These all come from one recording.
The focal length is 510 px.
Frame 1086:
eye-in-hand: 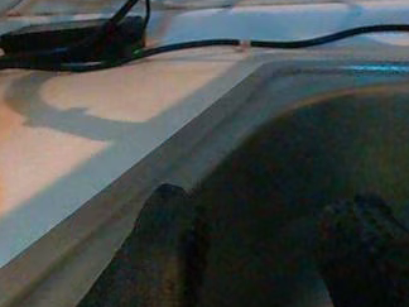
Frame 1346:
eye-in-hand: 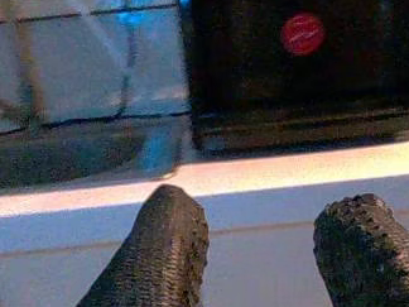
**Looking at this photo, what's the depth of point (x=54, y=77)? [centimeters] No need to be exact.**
It's about 89 cm away.

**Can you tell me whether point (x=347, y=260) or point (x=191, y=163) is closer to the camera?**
The nearer one is point (x=347, y=260).

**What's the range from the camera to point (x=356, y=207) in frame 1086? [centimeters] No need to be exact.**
Maybe 9 cm.

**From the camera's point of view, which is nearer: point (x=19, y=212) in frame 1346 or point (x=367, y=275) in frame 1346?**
Point (x=367, y=275) in frame 1346 is the nearer one.

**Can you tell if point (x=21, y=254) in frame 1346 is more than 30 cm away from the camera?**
yes

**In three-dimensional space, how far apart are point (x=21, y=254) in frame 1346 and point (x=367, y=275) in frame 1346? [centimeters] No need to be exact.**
Approximately 40 cm.

